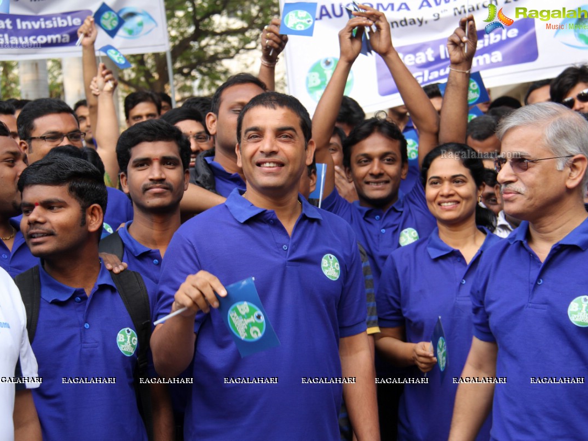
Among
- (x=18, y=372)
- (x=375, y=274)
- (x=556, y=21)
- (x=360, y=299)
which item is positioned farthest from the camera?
(x=556, y=21)

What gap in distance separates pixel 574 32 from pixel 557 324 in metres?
3.65

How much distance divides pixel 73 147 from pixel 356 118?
236cm

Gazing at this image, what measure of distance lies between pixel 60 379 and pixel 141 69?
41.2 ft

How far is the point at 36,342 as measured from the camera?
273 centimetres

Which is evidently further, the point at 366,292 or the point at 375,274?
the point at 375,274

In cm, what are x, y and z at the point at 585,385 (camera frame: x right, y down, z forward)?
(103, 58, 251)

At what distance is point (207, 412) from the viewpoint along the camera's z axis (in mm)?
2721

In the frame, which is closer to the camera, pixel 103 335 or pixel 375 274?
pixel 103 335

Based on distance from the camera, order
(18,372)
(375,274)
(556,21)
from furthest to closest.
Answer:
(556,21) → (375,274) → (18,372)

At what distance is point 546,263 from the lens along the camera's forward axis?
2.64 m

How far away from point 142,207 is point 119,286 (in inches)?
26.9

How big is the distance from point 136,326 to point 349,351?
35.9 inches

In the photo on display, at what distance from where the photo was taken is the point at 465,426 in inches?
114

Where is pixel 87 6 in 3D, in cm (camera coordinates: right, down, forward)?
(-195, -202, 664)

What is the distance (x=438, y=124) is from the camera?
4.72 meters

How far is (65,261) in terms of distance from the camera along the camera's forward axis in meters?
3.00

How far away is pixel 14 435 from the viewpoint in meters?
2.39

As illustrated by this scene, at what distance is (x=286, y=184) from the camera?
9.55 feet

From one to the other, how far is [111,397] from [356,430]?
1.01 m

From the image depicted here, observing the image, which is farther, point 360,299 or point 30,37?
point 30,37

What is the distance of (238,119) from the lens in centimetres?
317

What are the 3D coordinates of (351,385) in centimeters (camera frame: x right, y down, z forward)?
(25, 70, 301)
